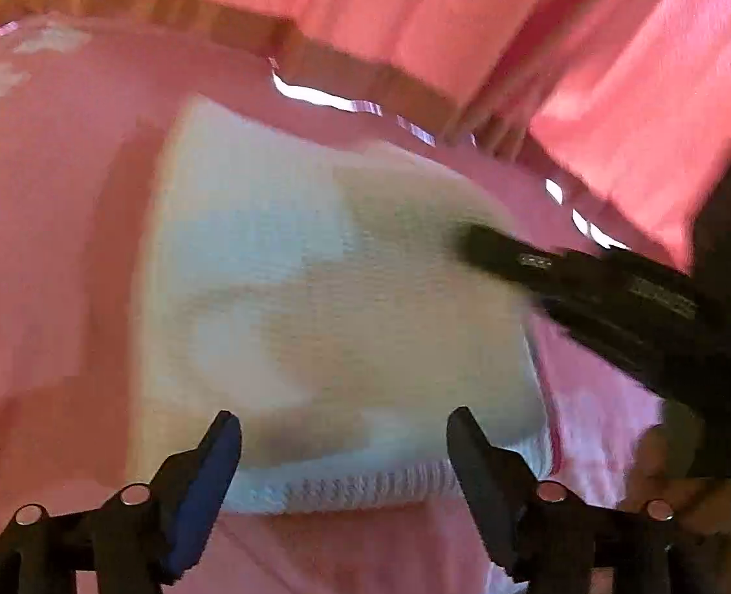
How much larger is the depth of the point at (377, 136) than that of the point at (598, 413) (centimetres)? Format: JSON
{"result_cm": 12.8}
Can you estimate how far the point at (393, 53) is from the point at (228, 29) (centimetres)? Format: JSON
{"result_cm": 22.7}
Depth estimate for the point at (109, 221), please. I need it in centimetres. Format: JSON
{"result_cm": 21.8}
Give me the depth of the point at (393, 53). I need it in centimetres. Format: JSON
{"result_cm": 46.9}
